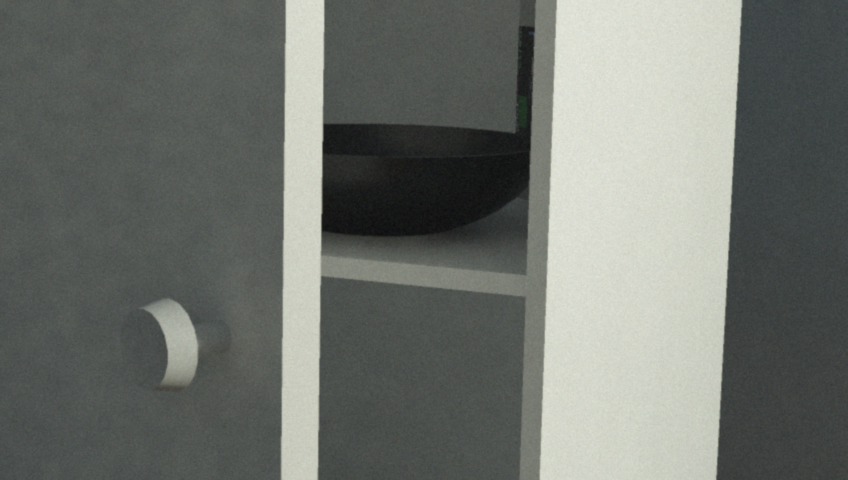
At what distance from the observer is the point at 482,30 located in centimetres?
90.6

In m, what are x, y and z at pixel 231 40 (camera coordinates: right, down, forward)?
(-0.056, -0.058, 0.481)

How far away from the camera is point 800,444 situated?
5.705 feet

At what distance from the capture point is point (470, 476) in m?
0.946

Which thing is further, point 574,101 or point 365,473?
point 365,473

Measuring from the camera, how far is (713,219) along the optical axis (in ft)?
2.727

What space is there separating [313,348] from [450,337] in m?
0.456

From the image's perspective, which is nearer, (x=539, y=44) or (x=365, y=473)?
(x=539, y=44)

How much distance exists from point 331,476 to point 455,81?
9.76 inches

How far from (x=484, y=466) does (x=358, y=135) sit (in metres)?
0.262

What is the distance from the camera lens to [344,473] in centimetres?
97.7

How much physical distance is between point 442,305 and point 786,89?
916mm

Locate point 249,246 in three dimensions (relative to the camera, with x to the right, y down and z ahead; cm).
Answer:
(-5.1, 0.2, 48.4)

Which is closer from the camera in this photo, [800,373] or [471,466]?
[471,466]

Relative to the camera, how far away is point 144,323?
1.567 feet

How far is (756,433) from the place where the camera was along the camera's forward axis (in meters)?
1.832

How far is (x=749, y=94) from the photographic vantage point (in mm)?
1830

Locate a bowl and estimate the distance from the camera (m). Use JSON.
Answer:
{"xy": [417, 182], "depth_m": 0.631}
